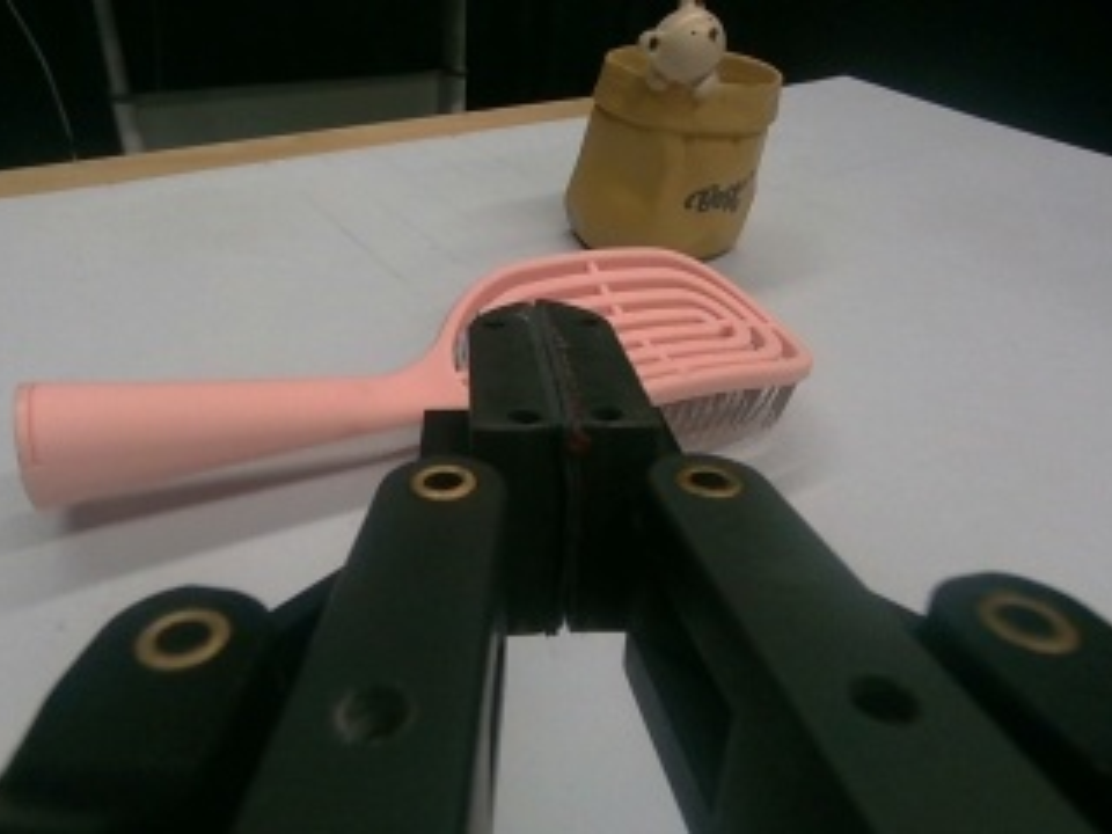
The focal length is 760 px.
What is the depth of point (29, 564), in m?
0.18
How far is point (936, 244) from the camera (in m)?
0.38
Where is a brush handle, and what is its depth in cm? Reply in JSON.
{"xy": [112, 439], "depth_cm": 18.0}
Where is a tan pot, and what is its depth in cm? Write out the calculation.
Location: (658, 192)
Endpoints: (588, 129), (755, 175)
Span in the image = √((755 − 588)² + (175 − 129)²) = 173 px
Real span ≈ 7.5 cm
Depth = focal length × real span / span in the image = 760 × 7.5 / 173 = 32.9 cm
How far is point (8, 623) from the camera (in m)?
0.17
